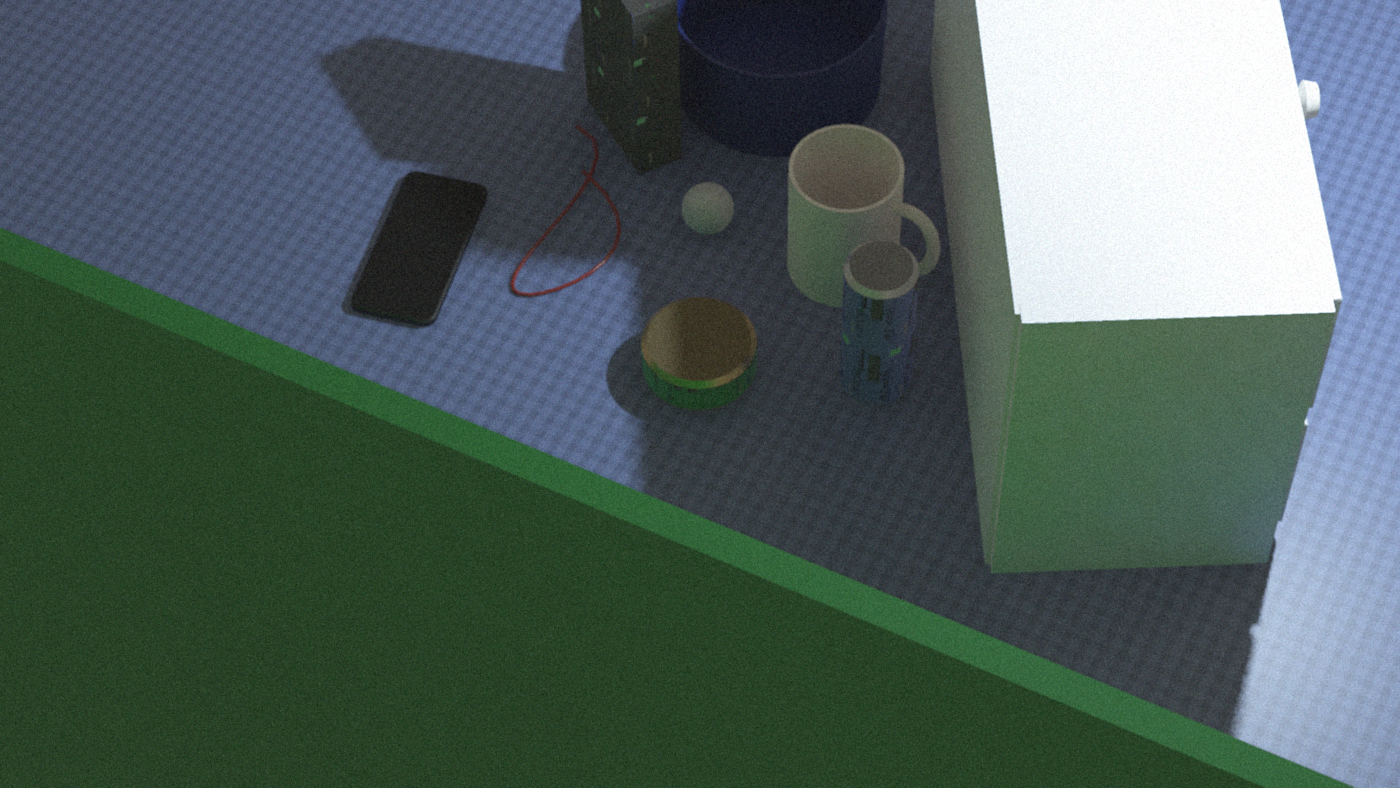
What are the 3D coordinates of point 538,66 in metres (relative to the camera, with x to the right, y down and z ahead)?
(-0.130, -0.264, 2.294)

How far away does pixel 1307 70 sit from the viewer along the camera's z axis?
2278 mm

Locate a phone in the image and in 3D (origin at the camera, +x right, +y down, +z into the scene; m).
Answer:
(419, 249), at (-0.214, -0.111, 2.174)

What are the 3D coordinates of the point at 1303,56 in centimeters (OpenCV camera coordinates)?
(48.6, -27.2, 228.7)

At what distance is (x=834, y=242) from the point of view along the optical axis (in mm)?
2084

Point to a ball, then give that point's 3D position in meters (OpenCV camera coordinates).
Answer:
(707, 208), at (0.006, -0.141, 2.158)

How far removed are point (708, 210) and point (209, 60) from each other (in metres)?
0.45

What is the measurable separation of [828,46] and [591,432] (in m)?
0.42

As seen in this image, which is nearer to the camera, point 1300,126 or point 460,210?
point 1300,126

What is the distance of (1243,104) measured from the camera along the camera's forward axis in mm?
1873

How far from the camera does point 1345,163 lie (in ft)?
7.29

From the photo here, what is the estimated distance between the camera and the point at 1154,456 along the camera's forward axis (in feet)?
6.21

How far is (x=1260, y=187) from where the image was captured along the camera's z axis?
1831 millimetres

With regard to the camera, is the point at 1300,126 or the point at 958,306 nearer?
the point at 1300,126

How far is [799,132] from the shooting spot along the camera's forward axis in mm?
2211

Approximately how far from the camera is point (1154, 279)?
1.79 m

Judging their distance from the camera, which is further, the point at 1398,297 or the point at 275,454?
the point at 1398,297

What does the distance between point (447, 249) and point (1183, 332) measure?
0.64 metres

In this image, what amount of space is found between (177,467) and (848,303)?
1.699ft
